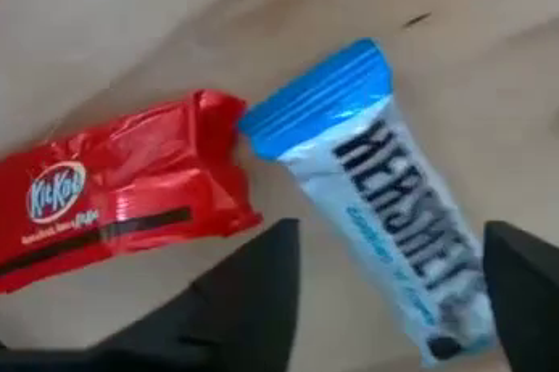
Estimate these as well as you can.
(1) From the fingertips, how far forward (along the gripper axis) is the red KitKat at (102, 194)? A rough figure will do.
Solution: 1 centimetre
(2) How far across, left or right, is the red KitKat at (102, 194) from the jaws? A rough figure will do.
Solution: 7 centimetres left
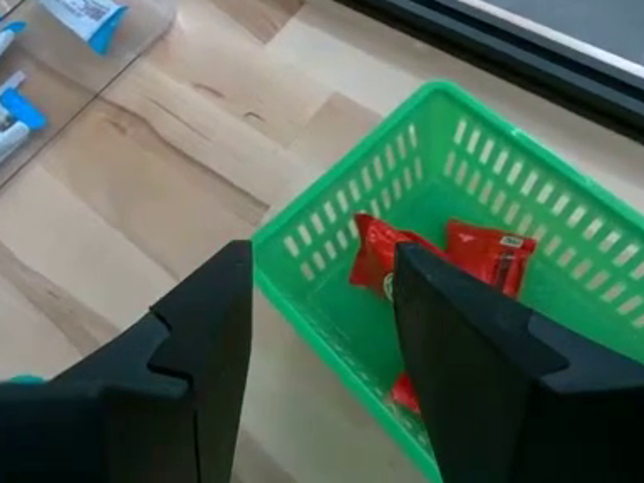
(3) From the fingertips, how far forward (along the gripper axis) is the green basket at (555, 217)? A rough figure will do.
Solution: 10 centimetres
(4) How far across, left or right, is the green basket at (555, 217) from the jaws? A rough figure will do.
Solution: 10 centimetres right
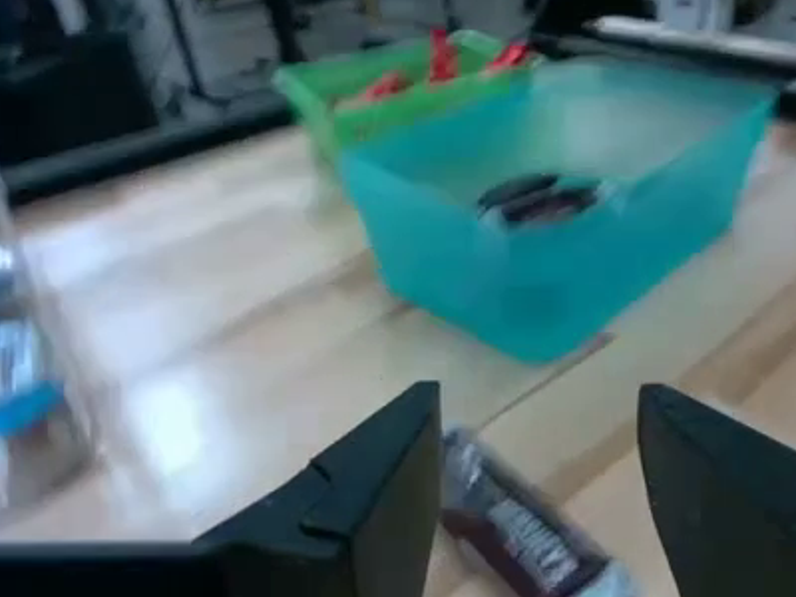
(5) From the fingertips, how far forward (along the gripper axis) is the dark bar at (528, 550)? A rough figure will do.
Solution: 5 centimetres
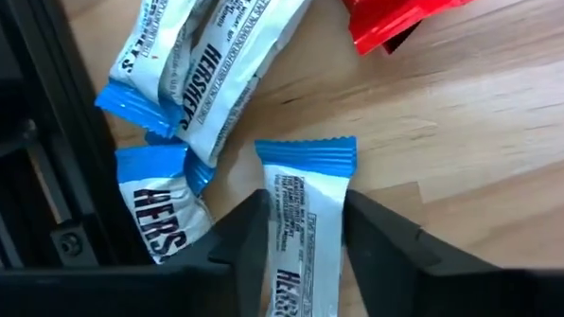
(6) From the fingertips, how far forward (along the gripper axis) is the black frame rail at (30, 138)? A rough figure will do.
Solution: 1 centimetre
